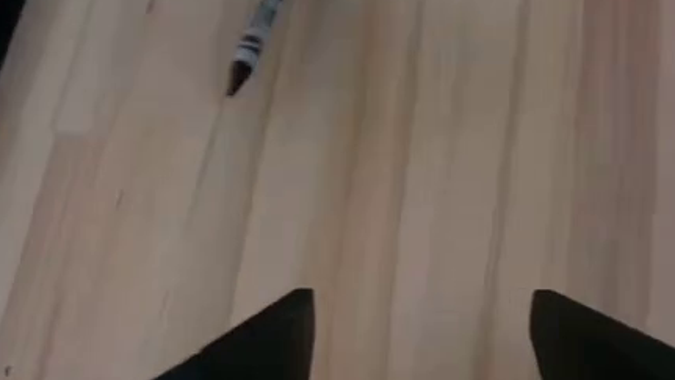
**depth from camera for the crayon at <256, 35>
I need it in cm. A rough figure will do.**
21cm

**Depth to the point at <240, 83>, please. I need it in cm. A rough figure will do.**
21cm

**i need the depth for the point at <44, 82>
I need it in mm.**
237mm

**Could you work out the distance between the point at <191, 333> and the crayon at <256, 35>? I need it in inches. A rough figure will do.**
5in

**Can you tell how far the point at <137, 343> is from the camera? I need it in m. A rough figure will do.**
0.19m

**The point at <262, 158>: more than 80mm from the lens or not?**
yes

